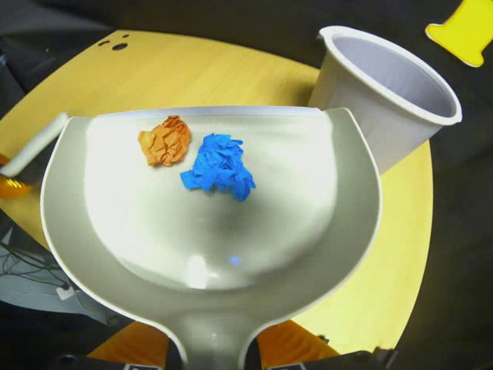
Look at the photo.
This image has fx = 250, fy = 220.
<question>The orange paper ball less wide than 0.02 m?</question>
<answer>Nope</answer>
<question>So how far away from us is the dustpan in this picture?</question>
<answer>About 0.153 m</answer>
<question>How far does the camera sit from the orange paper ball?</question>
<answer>About 0.161 m</answer>
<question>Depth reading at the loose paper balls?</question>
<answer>About 0.157 m</answer>
